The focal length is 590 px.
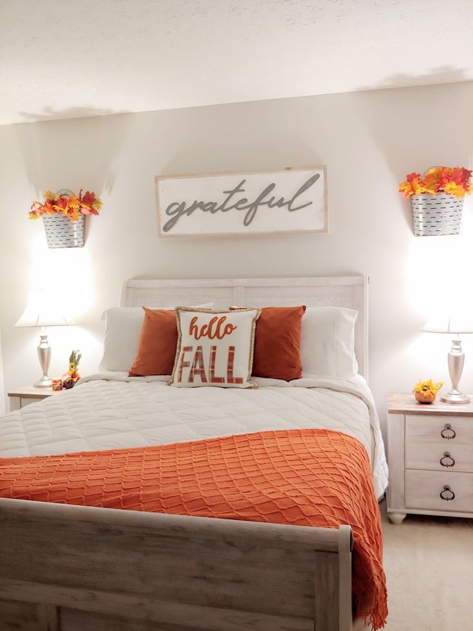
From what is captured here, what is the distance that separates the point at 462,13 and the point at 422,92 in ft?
3.03

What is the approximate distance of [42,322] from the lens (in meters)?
3.71

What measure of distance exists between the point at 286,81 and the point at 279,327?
137 cm

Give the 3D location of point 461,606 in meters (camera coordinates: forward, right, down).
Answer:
(2.21, 0.85, 1.10)

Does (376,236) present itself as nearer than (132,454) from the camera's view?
No

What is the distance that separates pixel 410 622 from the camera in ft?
6.96

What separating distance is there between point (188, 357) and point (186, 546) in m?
1.59

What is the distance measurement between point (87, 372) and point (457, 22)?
295 cm

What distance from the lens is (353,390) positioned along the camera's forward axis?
9.16 feet

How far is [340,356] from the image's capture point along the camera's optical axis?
10.3ft

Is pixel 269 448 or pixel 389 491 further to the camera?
pixel 389 491

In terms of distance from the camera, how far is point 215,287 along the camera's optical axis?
366 cm

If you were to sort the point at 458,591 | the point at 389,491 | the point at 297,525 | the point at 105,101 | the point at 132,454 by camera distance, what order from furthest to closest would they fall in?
the point at 105,101 > the point at 389,491 > the point at 458,591 > the point at 132,454 > the point at 297,525

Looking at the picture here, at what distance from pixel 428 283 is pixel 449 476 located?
1100 millimetres

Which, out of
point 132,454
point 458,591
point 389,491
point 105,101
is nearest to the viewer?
point 132,454

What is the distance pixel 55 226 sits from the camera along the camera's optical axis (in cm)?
383

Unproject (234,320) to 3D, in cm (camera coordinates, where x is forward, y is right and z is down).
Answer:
(299, -1, 3)

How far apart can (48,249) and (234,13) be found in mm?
2208

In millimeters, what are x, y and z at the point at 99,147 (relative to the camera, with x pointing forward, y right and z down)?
(3857, -896, -1101)

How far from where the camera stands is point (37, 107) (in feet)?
11.9

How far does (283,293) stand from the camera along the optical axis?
11.7 feet

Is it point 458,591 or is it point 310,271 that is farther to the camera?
point 310,271

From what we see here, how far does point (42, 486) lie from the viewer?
5.35 feet
